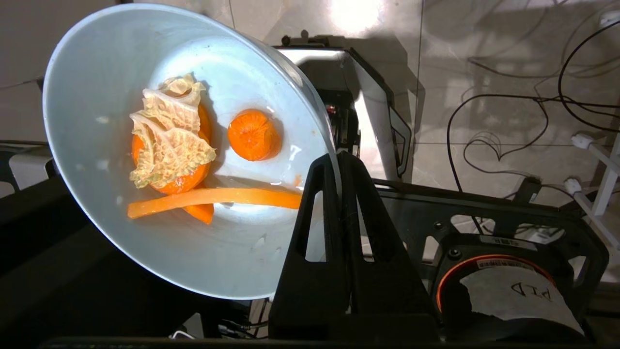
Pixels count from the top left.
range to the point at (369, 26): 96.3 cm
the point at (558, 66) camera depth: 89.2 cm
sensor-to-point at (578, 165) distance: 101.7 cm
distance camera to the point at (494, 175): 109.3 cm
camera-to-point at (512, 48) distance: 89.6 cm
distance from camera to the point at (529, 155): 103.5 cm
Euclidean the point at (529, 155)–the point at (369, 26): 67.9 cm
